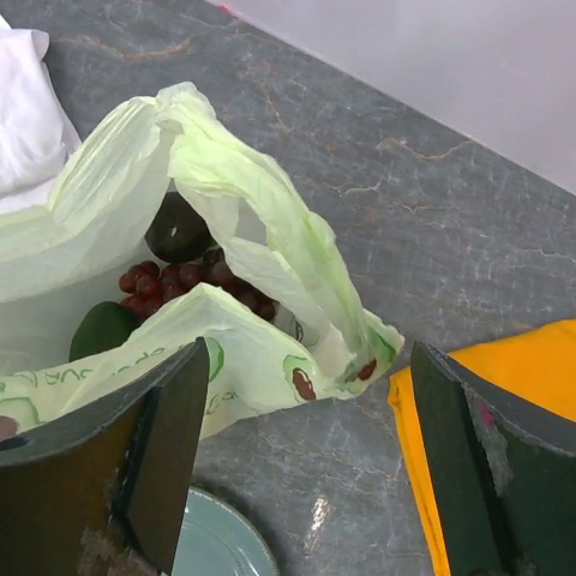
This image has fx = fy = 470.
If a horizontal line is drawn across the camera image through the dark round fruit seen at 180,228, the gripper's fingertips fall below it.
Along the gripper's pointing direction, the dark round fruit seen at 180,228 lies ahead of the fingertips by 222 mm.
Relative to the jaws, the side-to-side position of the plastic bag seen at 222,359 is 60 mm to the left.
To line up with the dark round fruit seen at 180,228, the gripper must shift left.
